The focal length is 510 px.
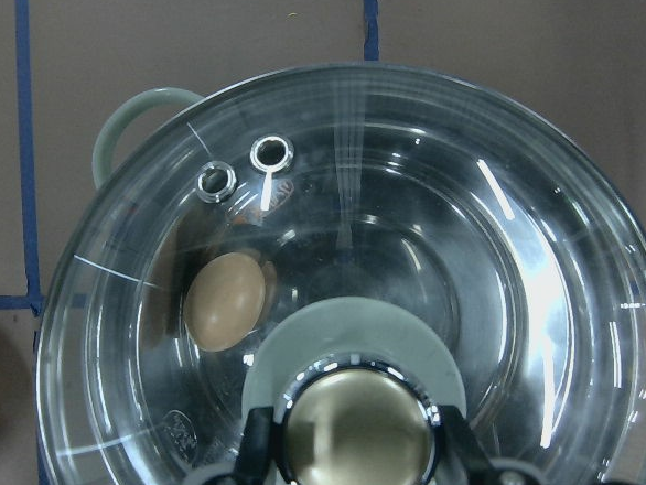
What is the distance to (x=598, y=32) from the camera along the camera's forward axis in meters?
0.341

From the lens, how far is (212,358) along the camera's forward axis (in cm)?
26.9

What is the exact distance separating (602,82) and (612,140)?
39 millimetres

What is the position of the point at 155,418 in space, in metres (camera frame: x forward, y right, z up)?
(0.230, -0.076, -0.080)

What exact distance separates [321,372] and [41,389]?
0.120 meters

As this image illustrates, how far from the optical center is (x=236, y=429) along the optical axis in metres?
0.275

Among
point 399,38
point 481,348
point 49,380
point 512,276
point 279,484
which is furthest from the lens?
point 399,38

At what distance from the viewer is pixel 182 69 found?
0.350 metres

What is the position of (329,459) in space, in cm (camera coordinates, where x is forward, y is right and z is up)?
(13.8, 0.2, -5.9)

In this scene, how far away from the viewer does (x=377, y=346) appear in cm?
16.2

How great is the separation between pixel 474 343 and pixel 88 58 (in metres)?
0.315

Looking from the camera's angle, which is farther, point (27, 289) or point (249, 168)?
point (27, 289)

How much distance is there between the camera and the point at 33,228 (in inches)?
14.00

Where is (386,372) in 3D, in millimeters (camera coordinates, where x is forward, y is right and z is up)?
(143, 18, -36)

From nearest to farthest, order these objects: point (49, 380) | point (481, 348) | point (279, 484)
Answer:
point (279, 484), point (49, 380), point (481, 348)

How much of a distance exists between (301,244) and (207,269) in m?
0.058

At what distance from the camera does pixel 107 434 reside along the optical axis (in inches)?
8.23

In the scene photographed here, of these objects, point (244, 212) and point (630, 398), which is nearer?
point (630, 398)

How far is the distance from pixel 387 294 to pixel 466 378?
6.5 centimetres

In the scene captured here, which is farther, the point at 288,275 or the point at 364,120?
the point at 288,275

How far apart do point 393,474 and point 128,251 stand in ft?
0.458

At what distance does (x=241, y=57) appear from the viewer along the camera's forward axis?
34.9 centimetres

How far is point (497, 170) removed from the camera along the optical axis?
0.733 ft
